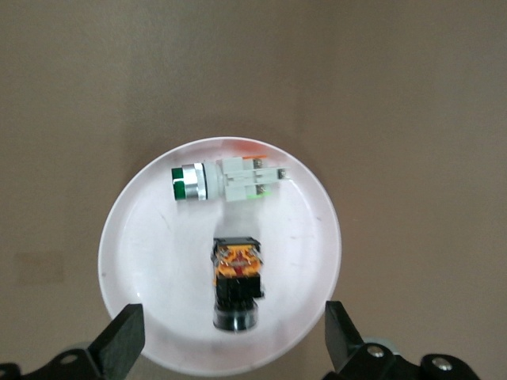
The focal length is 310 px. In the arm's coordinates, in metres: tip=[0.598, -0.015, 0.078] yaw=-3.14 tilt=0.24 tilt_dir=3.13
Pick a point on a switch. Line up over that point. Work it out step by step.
Switch: pixel (236, 279)
Spot straight below the gripper: (222, 271)
Offset right in the picture ≈ 0.010 m
Offset up in the picture ≈ -0.005 m
Picture right, in the arm's axes = (cos(yaw), sin(yaw)) = (cos(-3.14), sin(-3.14)) = (-1.000, -0.002)
Picture up, in the arm's axes = (-sin(yaw), cos(yaw)) = (0.002, -1.000)
Move = offset right × picture right + offset up × picture up = 0.010 × (-1.000, -0.002) + (-0.005) × (0.002, -1.000) = (-0.010, 0.005) m
Target = tip + move = (0.598, -0.015) + (-0.010, 0.005) = (0.588, -0.010) m
Distance to move = √((-0.010)² + 0.005²) = 0.011 m
Lined up before moving (within 0.02 m)? 0.011 < 0.02, so yes
